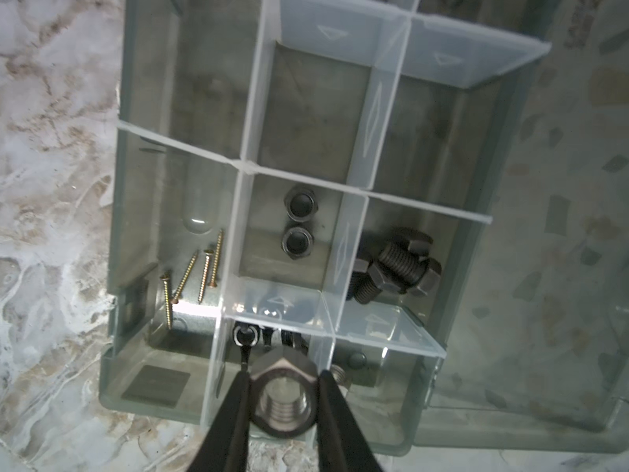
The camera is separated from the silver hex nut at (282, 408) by 8.7 centimetres.
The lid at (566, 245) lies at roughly 21.7 centimetres from the camera.
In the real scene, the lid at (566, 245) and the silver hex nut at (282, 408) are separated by 23.7 centimetres, point to point.
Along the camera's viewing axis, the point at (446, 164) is 19.4 centimetres out.
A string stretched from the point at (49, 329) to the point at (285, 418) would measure 21.7 centimetres.
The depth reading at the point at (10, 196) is 16.1 centimetres.
